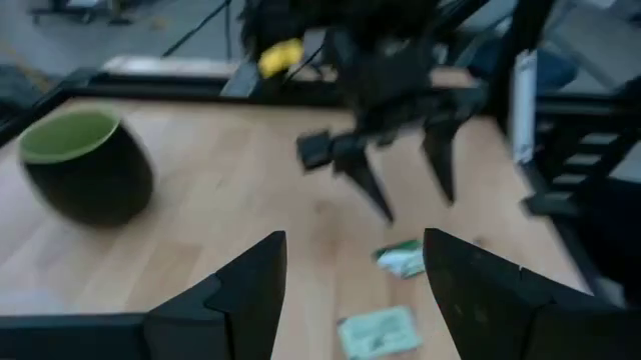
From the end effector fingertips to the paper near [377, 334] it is eight inches.
